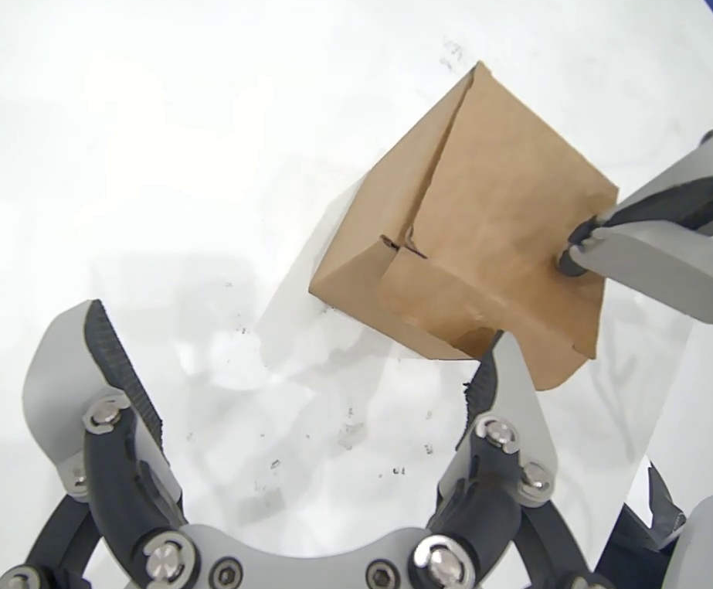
lens-to-small brown carton at (477, 242) distance (metres)	0.122
the point at (488, 389) camera depth (metres)	0.102
closer to viewer the point at (597, 104) vs the point at (223, 260)	point at (223, 260)
distance camera to the point at (527, 184) (metres)	0.140
Euclidean the small brown carton at (477, 242)–the point at (361, 301) (metres)	0.063
depth of the point at (361, 301) (metres)	0.170
the point at (202, 184) vs the point at (517, 63) farther	point at (517, 63)
distance the point at (202, 184) to the point at (597, 104) (metres)	0.312
